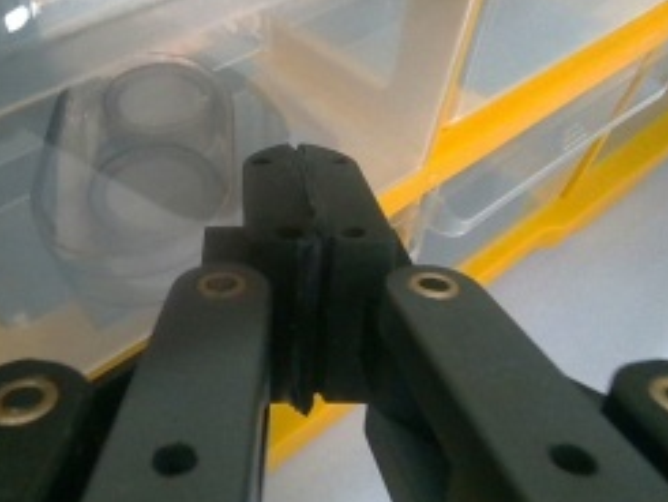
Camera-wise, pixel (x=650, y=435) or pixel (x=464, y=175), which is closer?
pixel (x=650, y=435)

Camera-wise, pixel (x=451, y=25) or pixel (x=647, y=347), which is closer?
pixel (x=451, y=25)

Camera-wise, pixel (x=653, y=282) or pixel (x=530, y=432), which is closer?
pixel (x=530, y=432)

Camera distance of pixel (x=598, y=1)? Use metres.
approx. 0.173 m

how far pixel (x=464, y=175) from pixel (x=653, y=282)
Use metres.
approx. 0.168 m

distance from pixel (x=598, y=1) to pixel (x=530, y=432)? Use metres.
approx. 0.151 m

